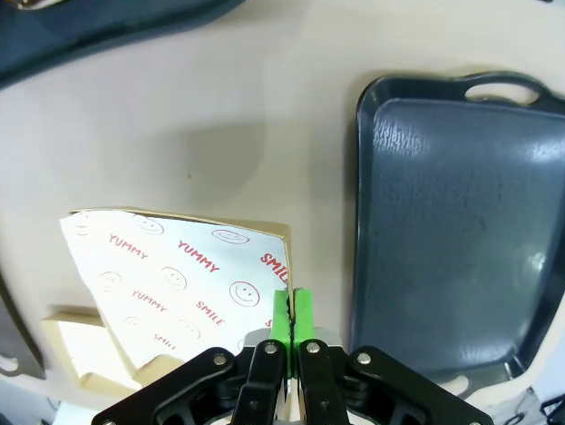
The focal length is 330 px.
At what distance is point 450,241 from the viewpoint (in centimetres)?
30.0

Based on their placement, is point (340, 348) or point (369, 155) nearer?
point (340, 348)

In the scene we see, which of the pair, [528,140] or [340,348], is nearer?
[340,348]

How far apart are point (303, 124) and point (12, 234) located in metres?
0.385

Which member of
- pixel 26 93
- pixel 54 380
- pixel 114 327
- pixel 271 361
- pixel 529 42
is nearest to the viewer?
pixel 271 361

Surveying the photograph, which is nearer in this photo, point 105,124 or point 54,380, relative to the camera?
point 105,124

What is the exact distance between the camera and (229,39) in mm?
239

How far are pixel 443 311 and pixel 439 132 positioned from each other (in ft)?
0.665

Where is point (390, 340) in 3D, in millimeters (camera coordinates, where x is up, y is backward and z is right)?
(-149, -349, 125)

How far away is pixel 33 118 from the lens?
0.267m

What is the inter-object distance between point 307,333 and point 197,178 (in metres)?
0.209

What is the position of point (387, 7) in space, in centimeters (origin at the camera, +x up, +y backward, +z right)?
(16.6, -22.1, 8.4)

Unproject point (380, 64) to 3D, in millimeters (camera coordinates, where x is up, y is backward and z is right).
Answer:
(120, -241, 79)

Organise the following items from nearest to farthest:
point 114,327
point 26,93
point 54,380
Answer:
1. point 114,327
2. point 26,93
3. point 54,380

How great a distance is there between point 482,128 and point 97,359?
0.556 metres

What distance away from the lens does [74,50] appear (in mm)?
240

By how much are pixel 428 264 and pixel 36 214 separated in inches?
17.29

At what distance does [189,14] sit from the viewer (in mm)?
230

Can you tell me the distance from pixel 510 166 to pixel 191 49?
0.313 m

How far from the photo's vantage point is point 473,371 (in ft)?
1.227

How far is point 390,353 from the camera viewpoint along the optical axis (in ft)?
1.173

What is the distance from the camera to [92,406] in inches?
17.90

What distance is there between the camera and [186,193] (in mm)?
292
